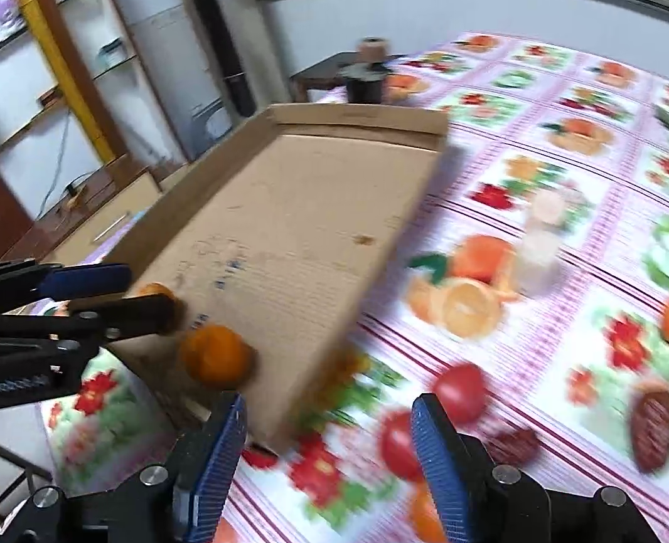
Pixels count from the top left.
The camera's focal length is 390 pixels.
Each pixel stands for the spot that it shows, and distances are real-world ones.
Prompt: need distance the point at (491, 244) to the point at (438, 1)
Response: 144.5 cm

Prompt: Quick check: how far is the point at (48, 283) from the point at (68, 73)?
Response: 192.8 cm

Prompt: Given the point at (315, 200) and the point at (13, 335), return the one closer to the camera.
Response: the point at (13, 335)

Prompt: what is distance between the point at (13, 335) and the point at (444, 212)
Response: 28.2 cm

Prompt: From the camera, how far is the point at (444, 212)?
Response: 28.7 cm

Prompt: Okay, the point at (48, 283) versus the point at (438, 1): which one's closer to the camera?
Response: the point at (48, 283)

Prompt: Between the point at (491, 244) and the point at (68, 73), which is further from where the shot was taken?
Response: the point at (68, 73)

